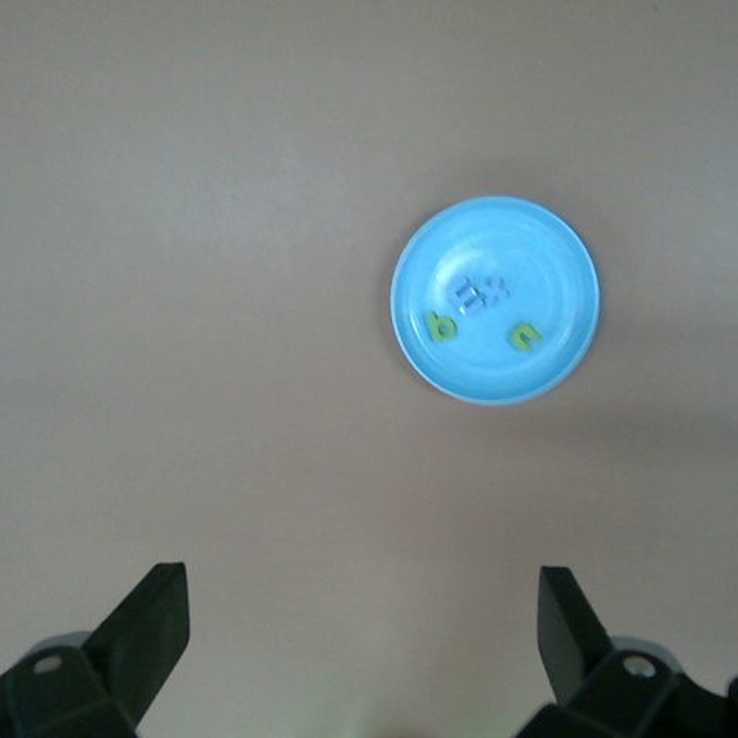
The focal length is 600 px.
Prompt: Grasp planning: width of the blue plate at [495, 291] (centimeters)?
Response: 20.0 cm

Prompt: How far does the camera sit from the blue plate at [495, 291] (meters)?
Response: 0.594 m

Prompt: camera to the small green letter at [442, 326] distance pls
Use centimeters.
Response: 60.4 cm

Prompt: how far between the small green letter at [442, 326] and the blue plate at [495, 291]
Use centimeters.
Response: 6.4 cm

